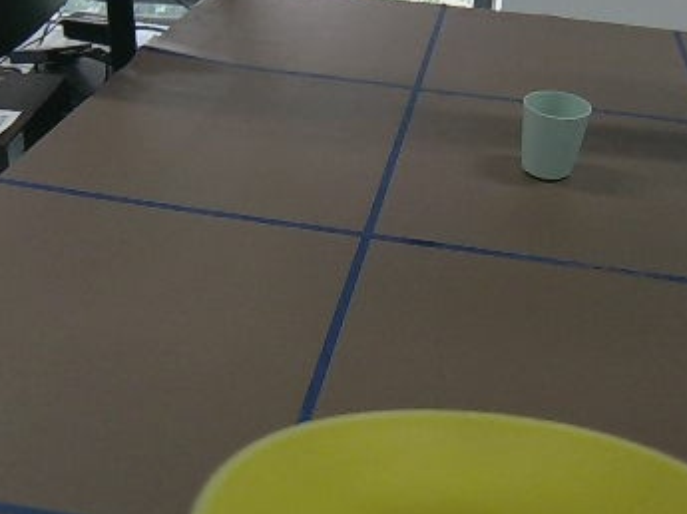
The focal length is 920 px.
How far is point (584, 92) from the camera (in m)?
1.301
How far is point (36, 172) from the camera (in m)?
0.985
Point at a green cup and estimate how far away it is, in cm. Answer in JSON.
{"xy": [556, 118], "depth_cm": 101.2}
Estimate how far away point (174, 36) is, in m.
1.366
